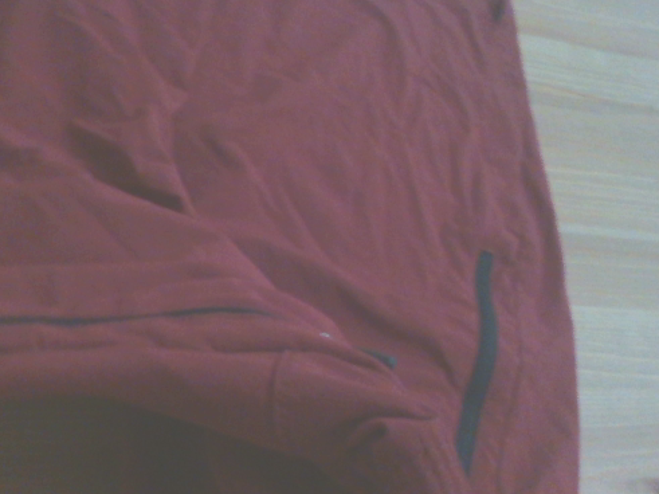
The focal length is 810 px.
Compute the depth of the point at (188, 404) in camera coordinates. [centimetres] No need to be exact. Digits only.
27
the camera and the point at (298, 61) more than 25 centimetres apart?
Yep.
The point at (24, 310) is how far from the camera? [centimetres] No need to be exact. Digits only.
29
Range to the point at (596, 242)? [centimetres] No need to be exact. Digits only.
48
